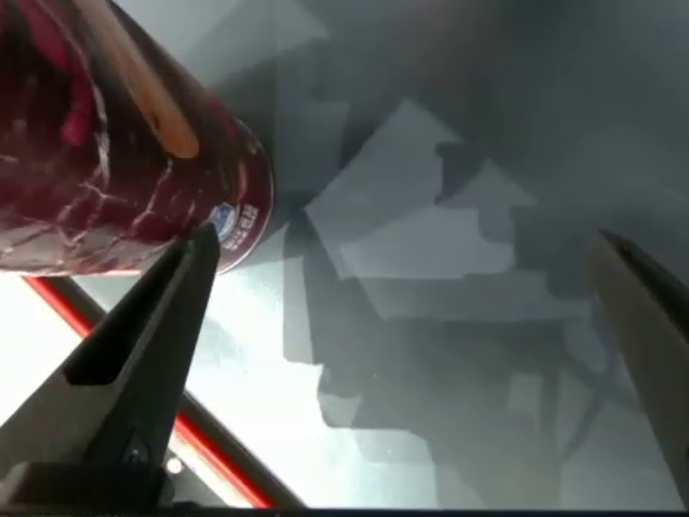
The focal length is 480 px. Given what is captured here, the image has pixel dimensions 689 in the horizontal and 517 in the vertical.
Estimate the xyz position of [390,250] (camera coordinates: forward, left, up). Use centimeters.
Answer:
(19.2, -1.9, 0.3)

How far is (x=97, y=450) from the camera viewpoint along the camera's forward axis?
2.77 inches

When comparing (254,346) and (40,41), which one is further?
(254,346)

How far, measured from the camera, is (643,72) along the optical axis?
0.20 meters

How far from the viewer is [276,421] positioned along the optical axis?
0.19m

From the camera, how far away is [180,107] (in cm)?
11.5

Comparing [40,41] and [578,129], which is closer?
[40,41]

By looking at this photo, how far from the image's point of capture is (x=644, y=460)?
17.4 centimetres

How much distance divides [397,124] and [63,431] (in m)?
0.17

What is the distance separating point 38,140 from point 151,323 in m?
0.04

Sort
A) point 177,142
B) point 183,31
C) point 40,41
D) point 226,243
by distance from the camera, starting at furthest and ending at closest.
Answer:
1. point 183,31
2. point 226,243
3. point 177,142
4. point 40,41

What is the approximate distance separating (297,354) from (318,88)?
0.11 m

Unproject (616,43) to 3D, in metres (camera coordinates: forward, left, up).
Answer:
(0.198, -0.118, 0.093)

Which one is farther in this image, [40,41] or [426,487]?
[426,487]

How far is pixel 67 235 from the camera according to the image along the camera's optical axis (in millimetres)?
91

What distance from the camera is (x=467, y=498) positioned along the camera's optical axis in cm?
17.7

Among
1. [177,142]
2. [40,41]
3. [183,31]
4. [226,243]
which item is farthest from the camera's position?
[183,31]

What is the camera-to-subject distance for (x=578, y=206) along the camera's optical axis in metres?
0.19

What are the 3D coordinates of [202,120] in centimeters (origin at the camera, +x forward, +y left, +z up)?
(12.8, 3.7, 3.7)

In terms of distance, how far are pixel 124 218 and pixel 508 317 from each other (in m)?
0.14

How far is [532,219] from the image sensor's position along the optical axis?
190 mm

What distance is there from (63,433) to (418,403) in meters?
0.14

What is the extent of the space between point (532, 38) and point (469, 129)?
0.05 metres
